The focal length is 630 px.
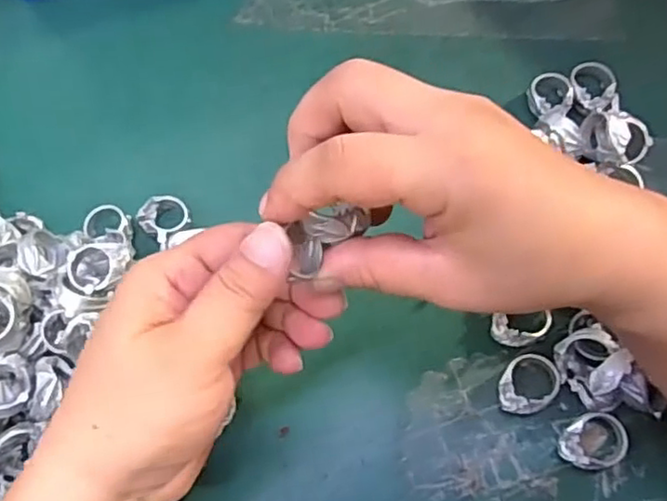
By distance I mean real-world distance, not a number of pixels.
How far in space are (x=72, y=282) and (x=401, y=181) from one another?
0.18m

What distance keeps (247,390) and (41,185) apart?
16.9cm

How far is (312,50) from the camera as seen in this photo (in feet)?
1.26

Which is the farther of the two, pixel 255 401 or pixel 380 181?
pixel 255 401

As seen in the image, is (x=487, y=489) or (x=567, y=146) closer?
(x=487, y=489)

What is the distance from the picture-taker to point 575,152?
342mm

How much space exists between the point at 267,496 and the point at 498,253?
17.3 centimetres

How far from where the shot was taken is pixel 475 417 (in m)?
0.31

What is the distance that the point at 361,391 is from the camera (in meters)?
0.31

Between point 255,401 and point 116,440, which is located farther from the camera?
point 255,401

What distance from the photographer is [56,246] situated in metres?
0.32

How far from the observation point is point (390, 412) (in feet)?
1.02

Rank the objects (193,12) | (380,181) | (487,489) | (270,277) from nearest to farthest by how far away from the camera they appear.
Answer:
(380,181) → (270,277) → (487,489) → (193,12)

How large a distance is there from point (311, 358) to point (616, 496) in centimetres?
15.5

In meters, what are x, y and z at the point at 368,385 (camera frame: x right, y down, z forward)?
(0.018, 0.067, 0.315)

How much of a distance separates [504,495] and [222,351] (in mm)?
168

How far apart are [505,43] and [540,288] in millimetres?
225

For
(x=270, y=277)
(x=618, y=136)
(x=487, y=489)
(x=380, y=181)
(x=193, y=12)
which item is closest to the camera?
(x=380, y=181)

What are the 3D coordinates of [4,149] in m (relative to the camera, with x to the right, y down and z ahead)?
(-0.194, -0.059, 0.366)

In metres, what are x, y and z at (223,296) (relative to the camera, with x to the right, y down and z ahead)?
(-0.036, 0.015, 0.207)

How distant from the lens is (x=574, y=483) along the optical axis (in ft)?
0.97

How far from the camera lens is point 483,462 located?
0.990 feet

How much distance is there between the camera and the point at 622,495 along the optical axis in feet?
0.97
